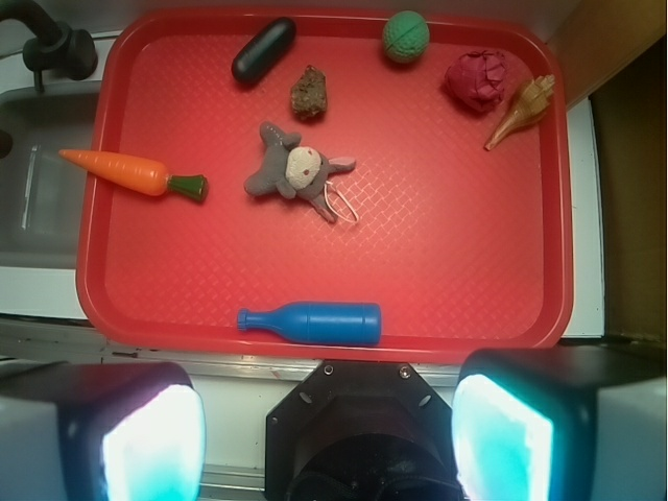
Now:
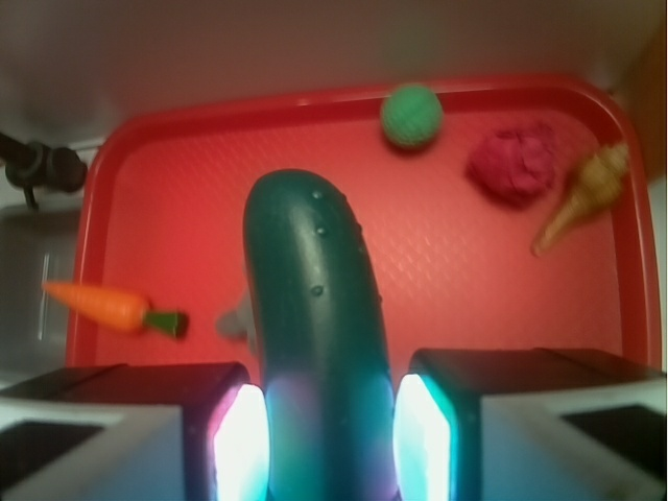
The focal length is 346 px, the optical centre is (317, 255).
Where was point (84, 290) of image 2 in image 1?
[107, 156]
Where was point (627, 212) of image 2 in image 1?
[551, 124]
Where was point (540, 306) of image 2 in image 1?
[489, 186]
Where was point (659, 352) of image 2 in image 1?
[571, 220]
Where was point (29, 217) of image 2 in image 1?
[31, 101]
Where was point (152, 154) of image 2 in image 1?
[173, 47]
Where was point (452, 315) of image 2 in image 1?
[427, 190]
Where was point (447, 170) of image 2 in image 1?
[427, 83]
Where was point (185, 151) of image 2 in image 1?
[206, 46]
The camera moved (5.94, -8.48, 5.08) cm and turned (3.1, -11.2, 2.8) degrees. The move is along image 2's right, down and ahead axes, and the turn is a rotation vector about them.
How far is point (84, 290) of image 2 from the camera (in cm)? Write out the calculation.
Same point in image 1: (107, 156)
Lens distortion: too large to triangulate
Estimated depth ≈ 25.1 cm
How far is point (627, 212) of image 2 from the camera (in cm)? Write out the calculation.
Same point in image 1: (551, 124)
Lens distortion: too large to triangulate
Estimated depth ≈ 19.7 cm
